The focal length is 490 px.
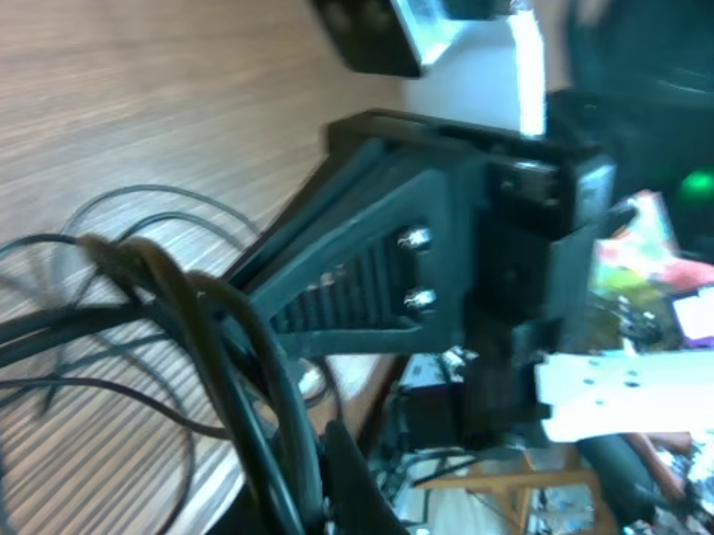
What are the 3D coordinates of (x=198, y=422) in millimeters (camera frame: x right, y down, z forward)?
(-112, 109, 338)

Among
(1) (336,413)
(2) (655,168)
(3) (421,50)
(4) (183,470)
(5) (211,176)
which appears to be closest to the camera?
(3) (421,50)

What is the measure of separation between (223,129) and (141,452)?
0.285m

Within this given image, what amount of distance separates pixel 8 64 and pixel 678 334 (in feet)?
8.327

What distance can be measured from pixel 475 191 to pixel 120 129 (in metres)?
0.305

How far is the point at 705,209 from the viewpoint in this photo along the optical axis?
0.196m

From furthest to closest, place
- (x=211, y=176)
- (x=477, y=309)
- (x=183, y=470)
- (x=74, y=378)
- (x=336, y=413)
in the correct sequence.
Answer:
1. (x=336, y=413)
2. (x=211, y=176)
3. (x=183, y=470)
4. (x=74, y=378)
5. (x=477, y=309)

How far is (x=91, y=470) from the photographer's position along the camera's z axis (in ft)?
0.885

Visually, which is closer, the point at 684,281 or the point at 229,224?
the point at 229,224

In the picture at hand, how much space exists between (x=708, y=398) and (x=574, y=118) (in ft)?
1.000

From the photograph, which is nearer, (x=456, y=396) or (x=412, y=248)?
(x=412, y=248)

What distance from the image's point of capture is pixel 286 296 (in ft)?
0.430

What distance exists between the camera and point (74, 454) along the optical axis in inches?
10.42

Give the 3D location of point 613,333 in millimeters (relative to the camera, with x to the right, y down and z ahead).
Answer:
(1174, 303, 2342)

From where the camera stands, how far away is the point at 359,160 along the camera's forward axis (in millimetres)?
150

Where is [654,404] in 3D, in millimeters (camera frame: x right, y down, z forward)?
(225, 104, 387)

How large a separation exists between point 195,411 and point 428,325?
0.241m

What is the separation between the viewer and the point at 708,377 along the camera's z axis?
38.2 cm

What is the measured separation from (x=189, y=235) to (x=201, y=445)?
158 mm

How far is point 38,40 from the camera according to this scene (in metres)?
0.317

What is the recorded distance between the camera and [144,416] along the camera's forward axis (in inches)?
12.04

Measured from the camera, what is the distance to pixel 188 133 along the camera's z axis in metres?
0.407

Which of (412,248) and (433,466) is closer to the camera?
(412,248)
